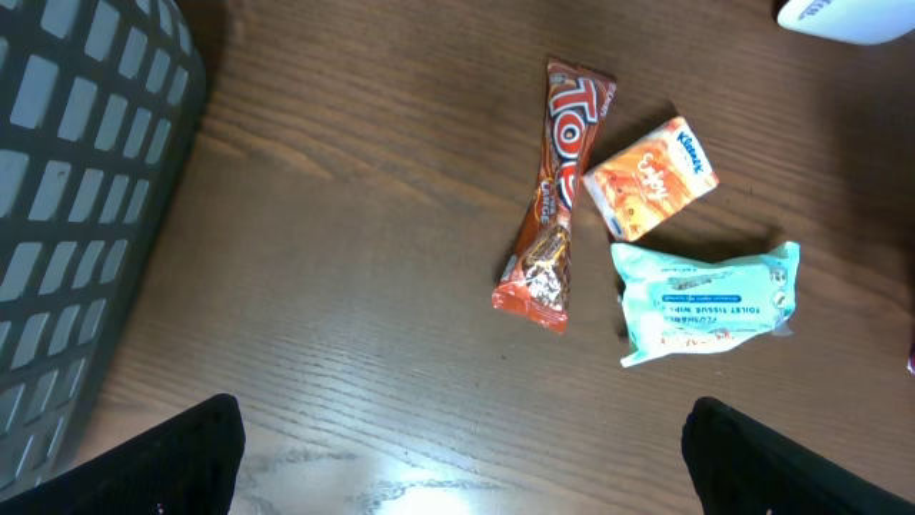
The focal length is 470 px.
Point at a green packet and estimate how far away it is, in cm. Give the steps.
Pixel: (701, 305)
Endpoints: (623, 305), (796, 303)
Apparent span = sqrt((796 - 623)^2 + (305 - 303)^2) = 173 px
Physical span: about 10.9 cm
Depth = focal length * physical span / apparent span = 470 * 10.9 / 173 = 29.6 cm
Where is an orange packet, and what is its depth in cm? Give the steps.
Pixel: (644, 185)
Endpoints: (600, 213), (701, 149)
Apparent span = sqrt((701 - 600)^2 + (213 - 149)^2) = 120 px
Physical span: about 7.5 cm
Depth = focal length * physical span / apparent span = 470 * 7.5 / 120 = 29.4 cm
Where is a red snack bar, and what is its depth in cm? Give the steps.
Pixel: (532, 291)
Endpoints: (527, 316), (586, 70)
Apparent span = sqrt((586 - 527)^2 + (316 - 70)^2) = 253 px
Physical span: about 16.9 cm
Depth = focal length * physical span / apparent span = 470 * 16.9 / 253 = 31.4 cm
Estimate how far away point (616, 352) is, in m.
0.328
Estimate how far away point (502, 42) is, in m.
0.322
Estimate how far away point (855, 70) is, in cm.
33.3
